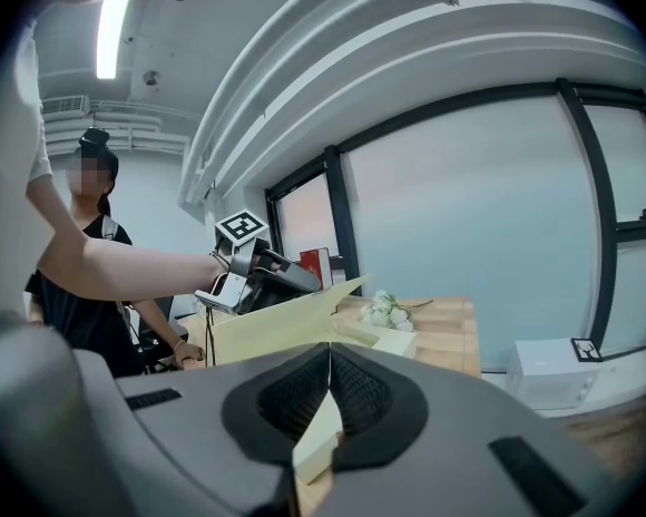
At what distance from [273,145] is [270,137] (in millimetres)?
69

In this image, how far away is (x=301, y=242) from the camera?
158.6 centimetres

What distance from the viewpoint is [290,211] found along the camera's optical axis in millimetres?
1618

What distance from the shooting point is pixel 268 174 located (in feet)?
4.64

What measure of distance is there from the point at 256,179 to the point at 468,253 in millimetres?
1767

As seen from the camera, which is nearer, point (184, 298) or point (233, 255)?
point (233, 255)

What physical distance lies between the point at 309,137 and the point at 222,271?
114.6 cm

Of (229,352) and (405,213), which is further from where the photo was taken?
(405,213)

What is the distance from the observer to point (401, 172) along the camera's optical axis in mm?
932

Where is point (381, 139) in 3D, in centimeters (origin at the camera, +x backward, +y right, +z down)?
(-97.0, 39.4, -81.0)

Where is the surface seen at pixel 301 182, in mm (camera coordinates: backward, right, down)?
(-1424, -197, -682)

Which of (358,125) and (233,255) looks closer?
(233,255)

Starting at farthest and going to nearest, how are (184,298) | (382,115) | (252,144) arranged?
(184,298) > (252,144) > (382,115)

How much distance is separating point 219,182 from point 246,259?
2.03 meters

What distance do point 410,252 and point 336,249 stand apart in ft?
1.84

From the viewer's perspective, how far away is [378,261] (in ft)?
3.70

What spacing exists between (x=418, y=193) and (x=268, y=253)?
3.248 feet

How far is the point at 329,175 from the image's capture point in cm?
117.7

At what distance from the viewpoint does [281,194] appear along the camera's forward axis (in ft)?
5.32

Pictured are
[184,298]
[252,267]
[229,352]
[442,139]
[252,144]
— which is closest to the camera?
[229,352]

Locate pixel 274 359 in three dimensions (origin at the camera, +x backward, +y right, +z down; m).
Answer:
(-0.077, -0.025, 0.051)

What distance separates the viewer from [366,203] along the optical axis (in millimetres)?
1121

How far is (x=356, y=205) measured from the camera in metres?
1.18
